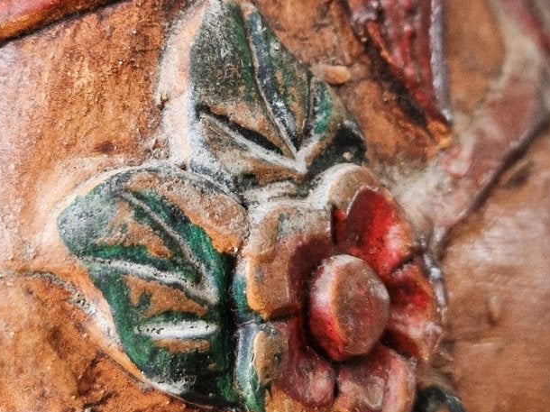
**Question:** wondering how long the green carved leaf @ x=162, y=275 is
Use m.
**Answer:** 0.043 m

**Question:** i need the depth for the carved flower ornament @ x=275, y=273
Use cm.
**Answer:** 47.2 cm

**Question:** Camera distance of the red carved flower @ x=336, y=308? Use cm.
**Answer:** 47.7 cm

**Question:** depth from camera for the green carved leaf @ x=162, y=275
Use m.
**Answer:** 0.464 m

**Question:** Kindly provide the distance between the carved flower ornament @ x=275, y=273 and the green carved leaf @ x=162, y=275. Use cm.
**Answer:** 2.1 cm

